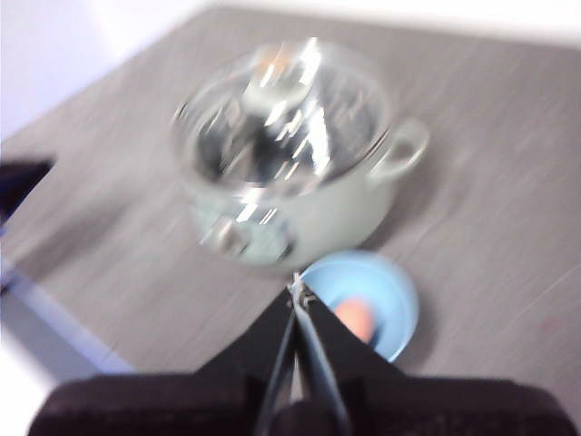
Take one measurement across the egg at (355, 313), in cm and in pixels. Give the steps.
Physical span ≈ 4.0 cm
Opposite edges: (343, 301), (373, 331)
Span in the image = √((373 - 343)² + (331 - 301)²) = 42 px
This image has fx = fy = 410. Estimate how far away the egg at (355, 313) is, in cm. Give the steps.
Distance from the camera = focal length · physical span / span in the image = 410 · 4.0 / 42 = 39.0 cm
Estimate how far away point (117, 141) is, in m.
0.704
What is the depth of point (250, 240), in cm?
39.8
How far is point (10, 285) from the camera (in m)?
0.527
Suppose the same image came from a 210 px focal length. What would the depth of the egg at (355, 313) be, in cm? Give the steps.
Distance from the camera = focal length · physical span / span in the image = 210 · 4.0 / 42 = 20.0 cm
